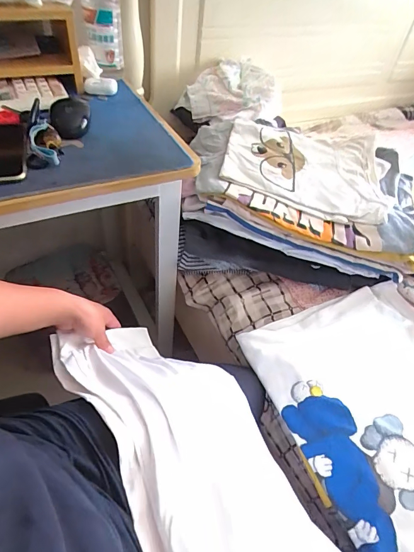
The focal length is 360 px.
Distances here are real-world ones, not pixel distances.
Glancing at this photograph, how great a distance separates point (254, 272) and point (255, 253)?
0.054 metres

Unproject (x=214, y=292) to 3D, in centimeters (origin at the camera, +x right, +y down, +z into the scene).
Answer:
(1.4, 3.2, 68.5)

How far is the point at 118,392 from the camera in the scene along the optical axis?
1.553 ft

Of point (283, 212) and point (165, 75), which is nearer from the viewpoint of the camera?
point (283, 212)

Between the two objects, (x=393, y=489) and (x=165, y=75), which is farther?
(x=165, y=75)

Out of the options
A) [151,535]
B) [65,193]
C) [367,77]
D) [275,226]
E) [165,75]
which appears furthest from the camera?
[367,77]

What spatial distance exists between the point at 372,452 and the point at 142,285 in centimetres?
83.3

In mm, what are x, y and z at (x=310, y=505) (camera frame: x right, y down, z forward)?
(156, 347, 552)

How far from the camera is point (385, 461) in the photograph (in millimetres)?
490

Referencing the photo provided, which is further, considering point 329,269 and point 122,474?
point 329,269

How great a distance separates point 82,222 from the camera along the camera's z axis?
3.188 ft

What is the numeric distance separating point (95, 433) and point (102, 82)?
56.6cm

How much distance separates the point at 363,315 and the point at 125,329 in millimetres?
415

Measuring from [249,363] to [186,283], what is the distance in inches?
8.34

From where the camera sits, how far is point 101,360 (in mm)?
535

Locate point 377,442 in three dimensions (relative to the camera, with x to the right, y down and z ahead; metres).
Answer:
(0.236, 0.230, 0.506)

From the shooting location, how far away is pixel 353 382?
1.855ft

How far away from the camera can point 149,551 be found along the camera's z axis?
0.361 m

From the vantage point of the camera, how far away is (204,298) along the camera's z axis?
0.685 metres

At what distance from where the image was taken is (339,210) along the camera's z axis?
659 mm

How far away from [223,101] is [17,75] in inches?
15.88

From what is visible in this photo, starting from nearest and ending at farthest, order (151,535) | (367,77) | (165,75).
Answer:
(151,535)
(165,75)
(367,77)

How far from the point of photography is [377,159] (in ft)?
2.419
